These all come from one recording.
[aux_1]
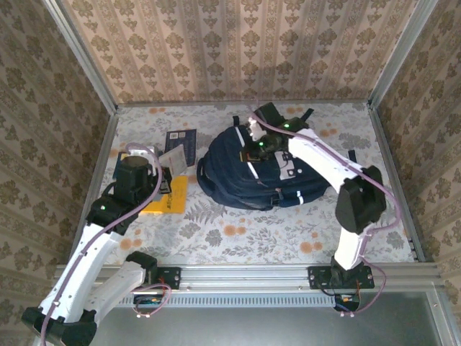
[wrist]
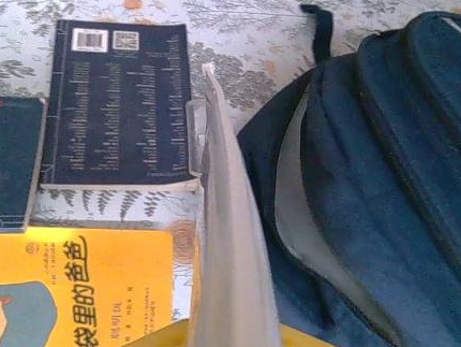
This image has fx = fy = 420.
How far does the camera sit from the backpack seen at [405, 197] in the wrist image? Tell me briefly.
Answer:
About 24.9 cm from the camera.
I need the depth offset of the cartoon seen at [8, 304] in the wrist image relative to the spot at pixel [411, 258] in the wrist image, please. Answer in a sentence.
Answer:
The cartoon seen at [8, 304] in the wrist image sits 3.9 cm further back.
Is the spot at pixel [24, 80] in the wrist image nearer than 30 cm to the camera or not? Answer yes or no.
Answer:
no
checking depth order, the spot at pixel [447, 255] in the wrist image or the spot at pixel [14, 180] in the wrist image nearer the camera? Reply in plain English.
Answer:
Should be the spot at pixel [447, 255] in the wrist image.
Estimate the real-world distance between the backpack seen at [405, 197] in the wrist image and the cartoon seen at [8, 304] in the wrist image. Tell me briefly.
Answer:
~27.0 cm
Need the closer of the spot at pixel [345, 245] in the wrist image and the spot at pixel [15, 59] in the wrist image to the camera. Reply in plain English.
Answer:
The spot at pixel [345, 245] in the wrist image, it seems.
